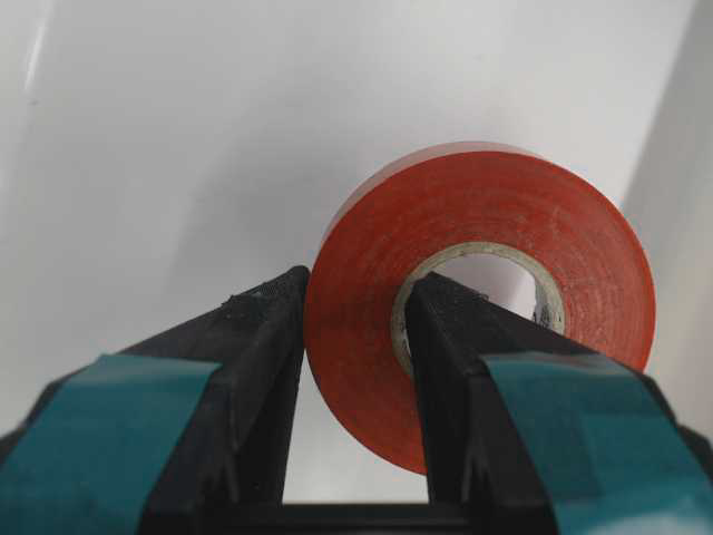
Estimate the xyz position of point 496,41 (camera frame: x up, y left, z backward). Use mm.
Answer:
(57, -39, -183)

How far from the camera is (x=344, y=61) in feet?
0.604

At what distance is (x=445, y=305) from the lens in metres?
0.131

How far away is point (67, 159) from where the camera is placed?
188 millimetres

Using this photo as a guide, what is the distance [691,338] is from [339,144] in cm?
10.4

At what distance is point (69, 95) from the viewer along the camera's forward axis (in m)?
0.185

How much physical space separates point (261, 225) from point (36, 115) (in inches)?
2.58

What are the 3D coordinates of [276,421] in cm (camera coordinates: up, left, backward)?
(-3.1, 1.3, -13.7)

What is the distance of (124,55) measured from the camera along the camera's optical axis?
0.603 feet

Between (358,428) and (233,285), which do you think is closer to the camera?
(358,428)

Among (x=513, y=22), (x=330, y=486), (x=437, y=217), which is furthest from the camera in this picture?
(x=330, y=486)

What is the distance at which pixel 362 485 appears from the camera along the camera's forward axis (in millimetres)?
203

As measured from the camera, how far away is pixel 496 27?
0.183 meters

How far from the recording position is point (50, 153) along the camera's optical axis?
0.616 feet

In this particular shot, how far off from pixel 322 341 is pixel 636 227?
0.330 feet

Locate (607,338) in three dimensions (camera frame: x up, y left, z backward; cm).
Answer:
(-1.5, -5.1, -13.6)

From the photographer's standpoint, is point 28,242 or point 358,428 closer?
point 358,428

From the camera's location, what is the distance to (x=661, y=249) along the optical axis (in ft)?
0.627

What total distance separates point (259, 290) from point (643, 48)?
0.120 metres

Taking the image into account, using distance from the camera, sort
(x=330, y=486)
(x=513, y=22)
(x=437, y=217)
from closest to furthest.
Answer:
1. (x=437, y=217)
2. (x=513, y=22)
3. (x=330, y=486)

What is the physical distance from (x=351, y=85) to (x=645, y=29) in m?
0.077

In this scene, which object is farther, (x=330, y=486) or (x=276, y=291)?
(x=330, y=486)

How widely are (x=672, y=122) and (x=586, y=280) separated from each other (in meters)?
0.078
